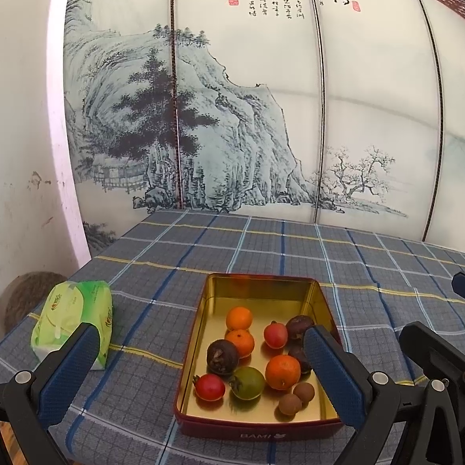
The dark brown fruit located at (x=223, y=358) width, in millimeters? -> My estimate is 37 millimeters.
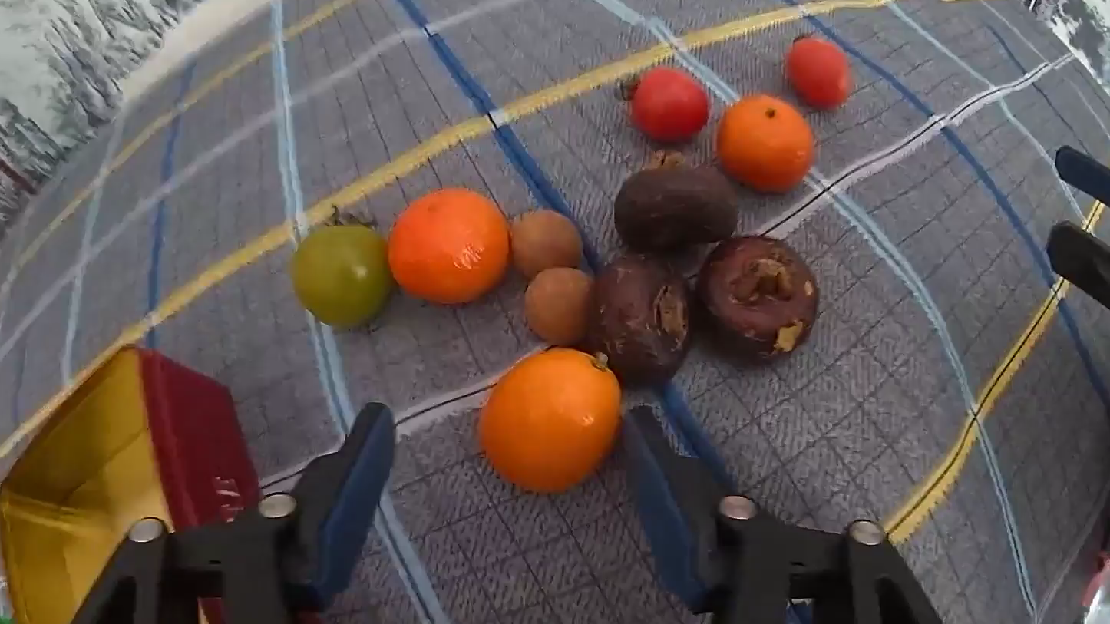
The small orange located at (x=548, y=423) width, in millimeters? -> My estimate is 32 millimeters.
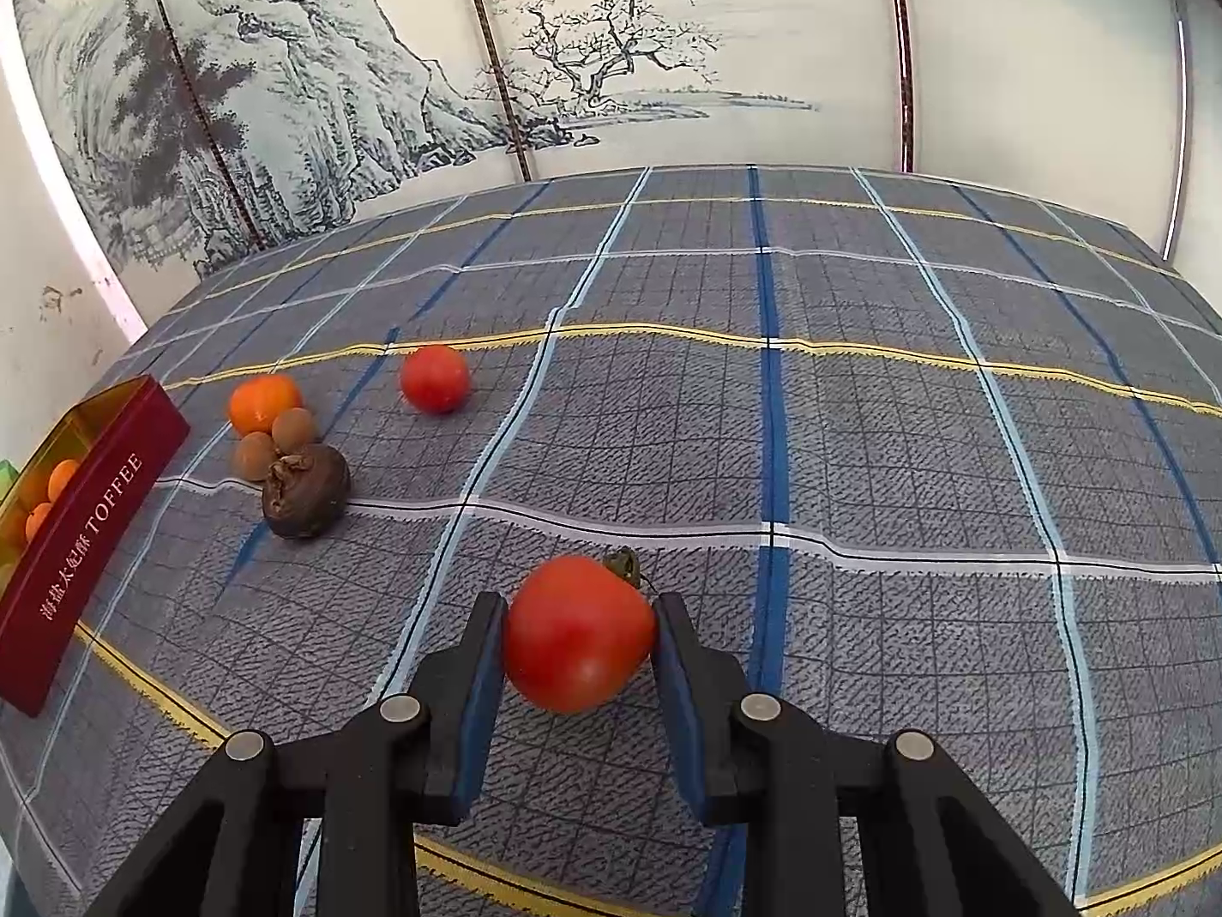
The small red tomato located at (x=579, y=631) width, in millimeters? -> My estimate is 30 millimeters.
